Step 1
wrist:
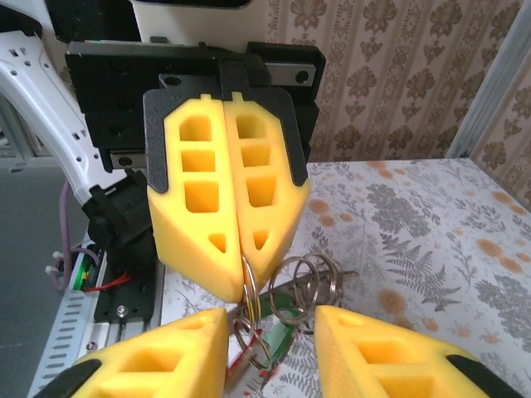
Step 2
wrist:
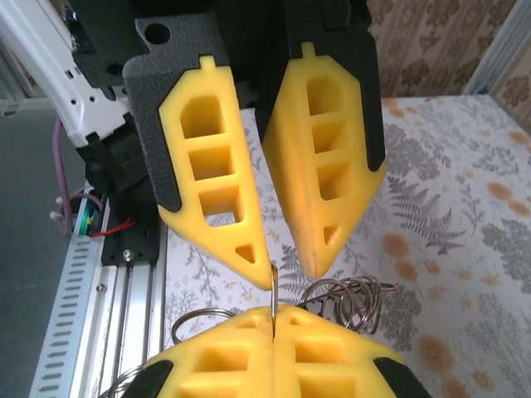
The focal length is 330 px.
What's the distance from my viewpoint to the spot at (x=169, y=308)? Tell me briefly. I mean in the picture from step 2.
Its depth is about 0.392 m.
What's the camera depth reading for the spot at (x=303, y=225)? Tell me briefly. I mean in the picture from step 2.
It's roughly 0.101 m from the lens.
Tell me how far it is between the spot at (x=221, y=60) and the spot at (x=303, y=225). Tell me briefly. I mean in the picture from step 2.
Looks like 0.053 m.
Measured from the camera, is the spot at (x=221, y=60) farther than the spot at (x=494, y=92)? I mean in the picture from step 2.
nope
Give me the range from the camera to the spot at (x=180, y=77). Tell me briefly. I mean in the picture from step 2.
About 0.082 m from the camera.
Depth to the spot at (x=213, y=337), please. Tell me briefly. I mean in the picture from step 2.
Looks like 0.071 m.
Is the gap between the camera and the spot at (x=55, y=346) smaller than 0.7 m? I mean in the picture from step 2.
yep
